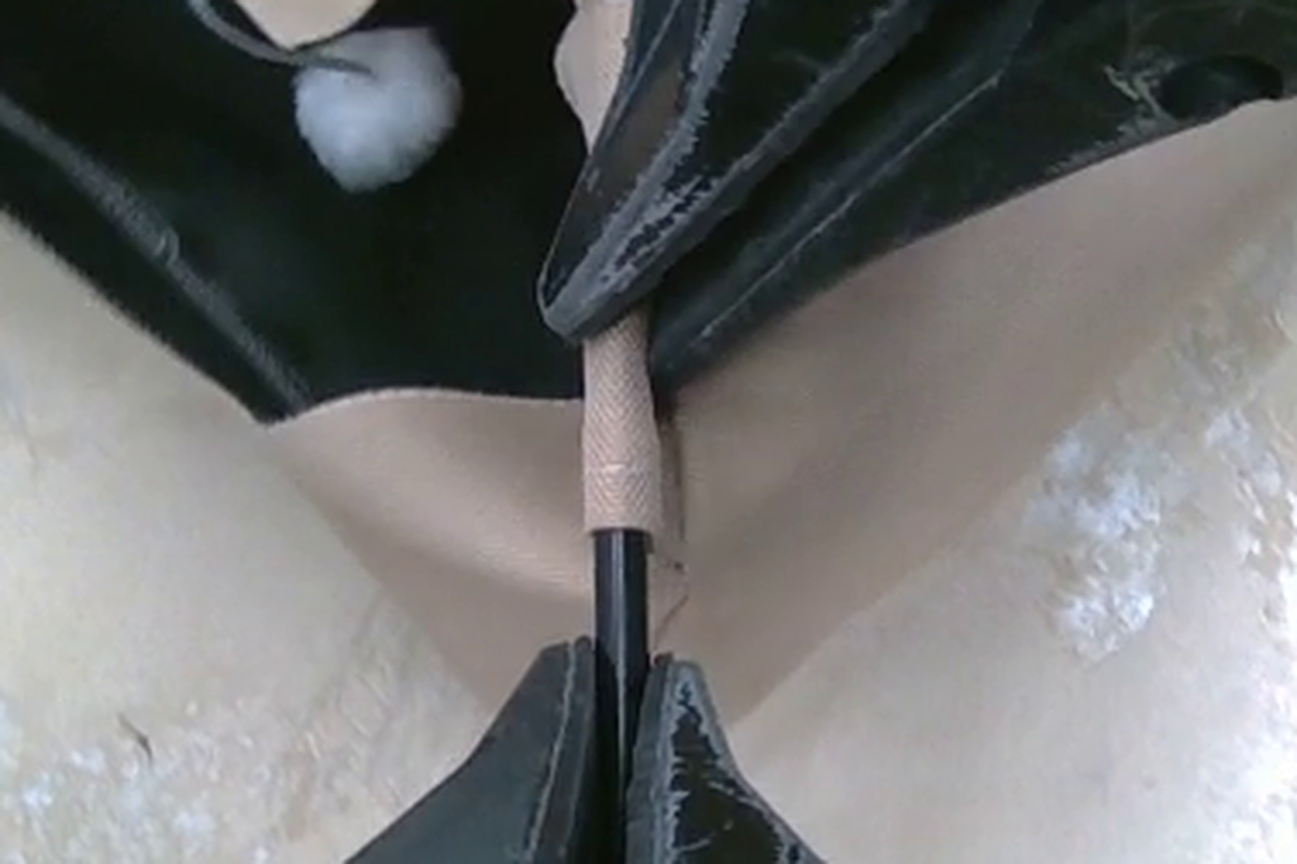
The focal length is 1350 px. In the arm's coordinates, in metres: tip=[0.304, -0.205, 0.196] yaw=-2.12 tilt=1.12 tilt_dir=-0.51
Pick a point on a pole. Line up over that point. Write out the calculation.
Pole: pixel (610, 597)
Going straight down, the gripper lands at: (709, 781)
Offset right in the image ≈ -0.001 m
Offset up in the image ≈ 0.009 m
Image right, in the arm's axes = (cos(yaw), sin(yaw)) = (cos(-2.12), sin(-2.12)) = (-0.522, -0.853)
Image up, in the arm's axes = (-sin(yaw), cos(yaw)) = (0.853, -0.522)
Move = offset right × image right + offset up × image up = -0.001 × (-0.522, -0.853) + 0.009 × (0.853, -0.522) = (0.008, -0.004) m
Target = tip + move = (0.304, -0.205) + (0.008, -0.004) = (0.312, -0.209) m
Distance to move = √(0.008² + (-0.004)²) = 0.009 m
Already lined up (within 0.02 m)? 0.009 < 0.02, so yes
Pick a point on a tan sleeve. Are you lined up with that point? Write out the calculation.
Tan sleeve: pixel (624, 432)
Going straight down, the gripper lands at: (709, 781)
Offset right in the image ≈ 0.002 m
Offset up in the image ≈ 0.026 m
Image right, in the arm's axes = (cos(yaw), sin(yaw)) = (cos(-2.12), sin(-2.12)) = (-0.522, -0.853)
Image up, in the arm's axes = (-sin(yaw), cos(yaw)) = (0.853, -0.522)
Move = offset right × image right + offset up × image up = 0.002 × (-0.522, -0.853) + 0.026 × (0.853, -0.522) = (0.021, -0.015) m
Target = tip + move = (0.304, -0.205) + (0.021, -0.015) = (0.325, -0.220) m
Distance to move = √(0.021² + (-0.015)²) = 0.026 m
Lined up (within 0.02 m)? 0.026 ≥ 0.02, so no
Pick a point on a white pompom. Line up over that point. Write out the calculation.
White pompom: pixel (376, 104)
Going straight down, the gripper lands at: (709, 781)
Offset right in the image ≈ -0.066 m
Offset up in the image ≈ 0.136 m
Image right, in the arm's axes = (cos(yaw), sin(yaw)) = (cos(-2.12), sin(-2.12)) = (-0.522, -0.853)
Image up, in the arm's axes = (-sin(yaw), cos(yaw)) = (0.853, -0.522)
Move = offset right × image right + offset up × image up = -0.066 × (-0.522, -0.853) + 0.136 × (0.853, -0.522) = (0.150, -0.015) m
Target = tip + move = (0.304, -0.205) + (0.150, -0.015) = (0.454, -0.220) m
Distance to move = √(0.150² + (-0.015)²) = 0.151 m
Already lined up (within 0.02 m)? 0.151 ≥ 0.02, so no
